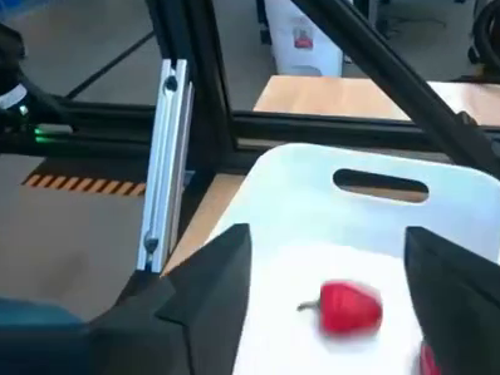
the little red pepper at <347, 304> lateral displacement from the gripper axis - 0.021 metres to the right
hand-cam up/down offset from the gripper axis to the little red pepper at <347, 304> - 0.096 metres down
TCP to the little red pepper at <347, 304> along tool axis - 0.096 metres
